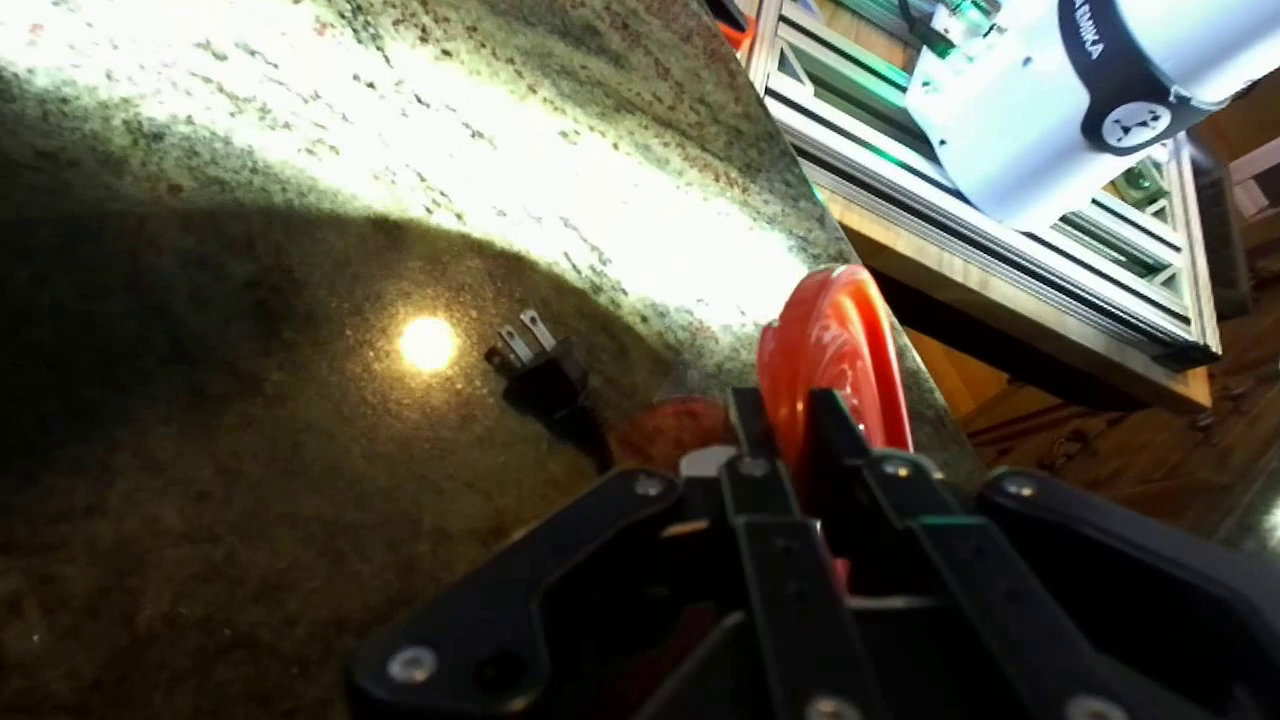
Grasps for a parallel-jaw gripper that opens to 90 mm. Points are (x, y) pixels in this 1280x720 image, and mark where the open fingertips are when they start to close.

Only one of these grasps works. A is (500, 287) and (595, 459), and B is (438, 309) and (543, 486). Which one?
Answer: A

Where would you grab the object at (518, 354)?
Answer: [[514, 411], [579, 344]]

